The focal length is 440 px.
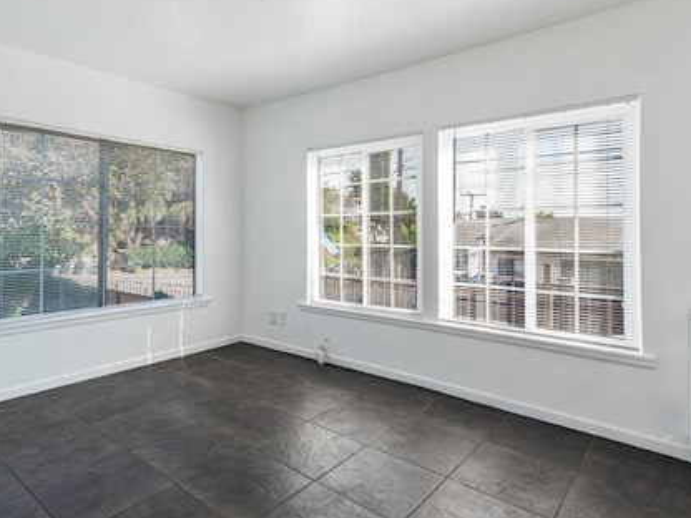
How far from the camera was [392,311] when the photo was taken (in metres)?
3.97

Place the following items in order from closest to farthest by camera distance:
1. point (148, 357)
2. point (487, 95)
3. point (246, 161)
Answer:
1. point (487, 95)
2. point (148, 357)
3. point (246, 161)

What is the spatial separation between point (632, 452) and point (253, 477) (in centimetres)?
219

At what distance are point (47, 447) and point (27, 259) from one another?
5.12ft

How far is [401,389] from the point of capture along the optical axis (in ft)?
12.3

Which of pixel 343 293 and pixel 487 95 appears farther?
pixel 343 293

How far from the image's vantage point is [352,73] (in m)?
3.82

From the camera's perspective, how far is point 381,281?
4.06m

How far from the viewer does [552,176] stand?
3136 millimetres

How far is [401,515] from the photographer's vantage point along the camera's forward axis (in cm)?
215

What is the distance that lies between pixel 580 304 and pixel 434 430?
1.28m

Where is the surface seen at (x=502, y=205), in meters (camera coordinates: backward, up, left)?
(-3.34, 0.41, -1.15)

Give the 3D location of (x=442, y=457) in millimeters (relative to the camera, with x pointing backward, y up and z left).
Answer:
(-2685, -1125, -542)

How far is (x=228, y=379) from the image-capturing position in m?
3.85

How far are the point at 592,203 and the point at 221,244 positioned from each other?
350cm

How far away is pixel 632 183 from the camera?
2846 mm

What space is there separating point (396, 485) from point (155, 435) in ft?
5.00

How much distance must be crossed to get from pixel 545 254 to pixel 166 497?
2.74 m

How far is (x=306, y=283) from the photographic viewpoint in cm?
450

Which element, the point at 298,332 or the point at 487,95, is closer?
the point at 487,95

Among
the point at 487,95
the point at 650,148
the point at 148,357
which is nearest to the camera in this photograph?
the point at 650,148

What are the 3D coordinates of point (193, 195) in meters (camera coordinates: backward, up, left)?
(-4.60, 0.70, 1.65)

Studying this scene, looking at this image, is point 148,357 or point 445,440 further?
point 148,357
